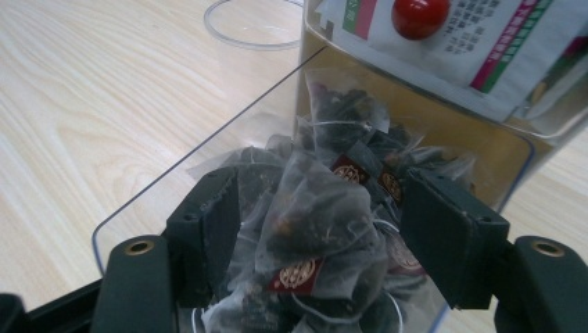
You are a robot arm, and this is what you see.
Which is farther from the spot the photo was taken from, the surface at (555, 314) or the surface at (472, 50)?
=> the surface at (472, 50)
Given the surface at (76, 153) and the surface at (477, 214), return the one farther from the camera.
=> the surface at (76, 153)
At what distance from the camera does the surface at (199, 121) appear? Round it. Say it as you would aloud.
=> twenty-six centimetres
Estimate the camera's range to the surface at (250, 265). Round it. Say it as you would aloud.
=> fourteen centimetres
Camera-to-surface at (31, 185) range? Round it. Say it as you would aloud.
=> twenty centimetres
